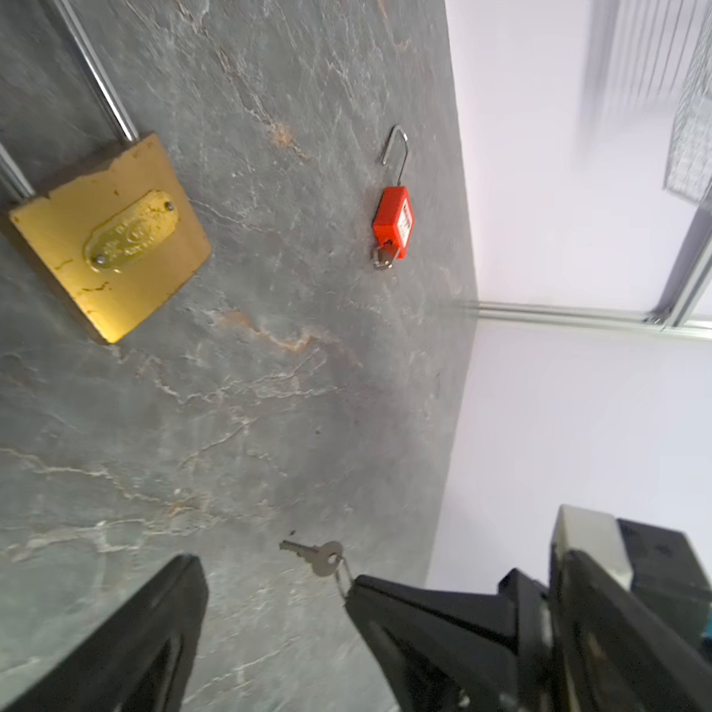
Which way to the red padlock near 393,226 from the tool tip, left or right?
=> right
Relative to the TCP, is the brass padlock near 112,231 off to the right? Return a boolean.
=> false
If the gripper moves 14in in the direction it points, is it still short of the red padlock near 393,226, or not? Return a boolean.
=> false
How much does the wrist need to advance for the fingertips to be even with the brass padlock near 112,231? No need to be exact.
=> 3in
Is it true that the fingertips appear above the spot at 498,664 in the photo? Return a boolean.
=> true
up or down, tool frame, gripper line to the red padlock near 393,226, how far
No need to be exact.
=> 1in up
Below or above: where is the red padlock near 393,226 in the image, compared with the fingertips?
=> above
